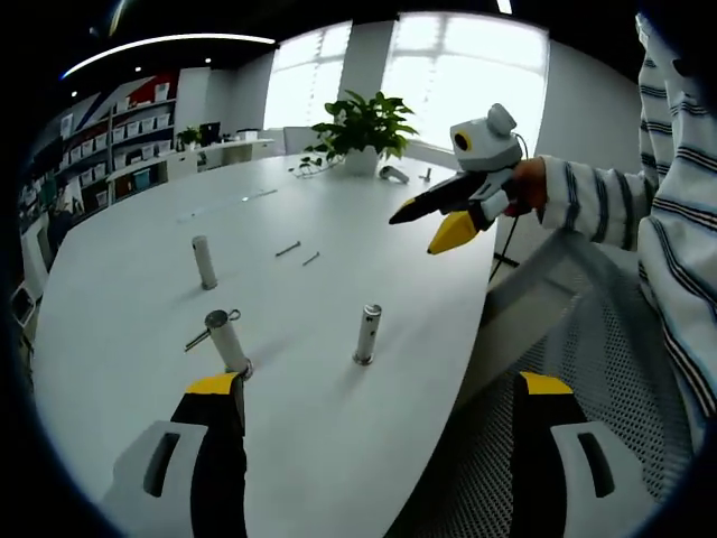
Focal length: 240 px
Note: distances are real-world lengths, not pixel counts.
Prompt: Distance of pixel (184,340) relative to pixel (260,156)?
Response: 337.3 centimeters

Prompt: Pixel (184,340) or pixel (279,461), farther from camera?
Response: pixel (184,340)

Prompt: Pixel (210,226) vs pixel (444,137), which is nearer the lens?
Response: pixel (210,226)

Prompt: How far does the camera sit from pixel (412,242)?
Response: 42.9 centimeters

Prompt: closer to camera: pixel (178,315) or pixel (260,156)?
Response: pixel (178,315)

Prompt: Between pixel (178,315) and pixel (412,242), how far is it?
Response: 38.8 centimeters

